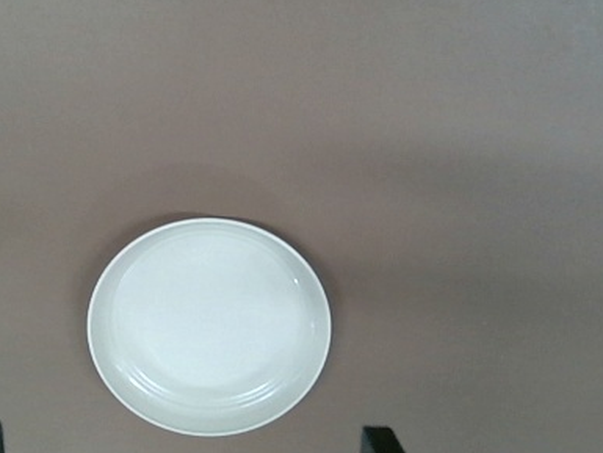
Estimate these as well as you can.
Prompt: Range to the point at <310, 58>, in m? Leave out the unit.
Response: 0.454

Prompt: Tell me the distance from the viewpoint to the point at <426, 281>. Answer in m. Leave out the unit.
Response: 0.521

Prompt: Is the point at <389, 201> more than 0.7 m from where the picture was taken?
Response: No

